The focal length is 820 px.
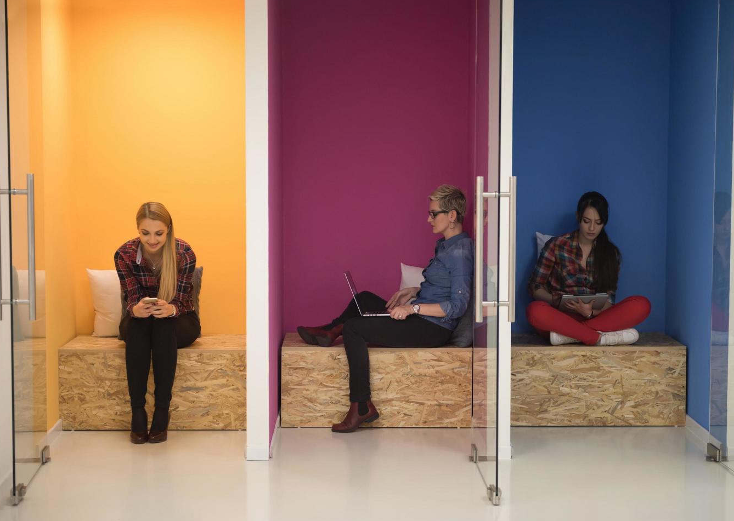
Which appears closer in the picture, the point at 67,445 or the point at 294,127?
the point at 67,445

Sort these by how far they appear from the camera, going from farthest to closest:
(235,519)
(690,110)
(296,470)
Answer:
(690,110) > (296,470) > (235,519)

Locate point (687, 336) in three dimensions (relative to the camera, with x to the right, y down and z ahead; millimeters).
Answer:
(1758, 419, 4477)

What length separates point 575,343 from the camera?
448 cm

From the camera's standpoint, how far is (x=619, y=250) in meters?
4.81

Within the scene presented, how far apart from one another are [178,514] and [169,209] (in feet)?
6.84

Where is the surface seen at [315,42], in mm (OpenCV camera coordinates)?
(-306, -1302, 4872)

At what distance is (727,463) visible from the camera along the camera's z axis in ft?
12.5

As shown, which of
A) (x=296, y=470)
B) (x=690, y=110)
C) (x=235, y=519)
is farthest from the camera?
(x=690, y=110)

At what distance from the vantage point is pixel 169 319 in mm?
4180

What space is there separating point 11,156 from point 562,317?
9.26ft

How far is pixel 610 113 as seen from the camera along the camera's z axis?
4.88 m

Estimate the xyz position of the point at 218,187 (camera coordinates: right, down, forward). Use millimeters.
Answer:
(-872, -430, 4785)

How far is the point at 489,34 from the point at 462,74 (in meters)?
1.42

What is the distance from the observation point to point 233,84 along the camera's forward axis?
15.6ft

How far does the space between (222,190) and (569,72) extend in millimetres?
2175

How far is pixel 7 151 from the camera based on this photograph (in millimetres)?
3213

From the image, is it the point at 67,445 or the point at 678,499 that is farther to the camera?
the point at 67,445

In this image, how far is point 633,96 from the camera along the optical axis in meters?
4.86

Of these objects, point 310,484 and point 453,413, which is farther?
point 453,413

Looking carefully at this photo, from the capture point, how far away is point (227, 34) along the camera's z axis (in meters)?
4.71

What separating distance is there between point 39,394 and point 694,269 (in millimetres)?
3361

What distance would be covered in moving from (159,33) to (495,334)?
276 cm
